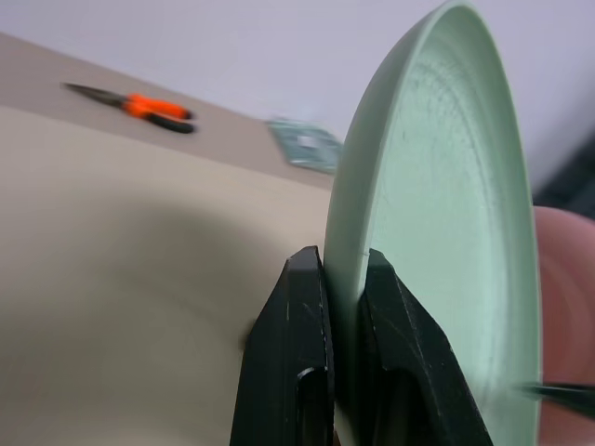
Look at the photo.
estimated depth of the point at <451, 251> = 18.1cm
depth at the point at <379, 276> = 7.3cm
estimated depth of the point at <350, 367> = 6.9cm
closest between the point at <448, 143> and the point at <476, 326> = the point at <448, 143>
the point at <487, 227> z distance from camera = 21.2cm
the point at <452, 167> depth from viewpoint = 17.6cm
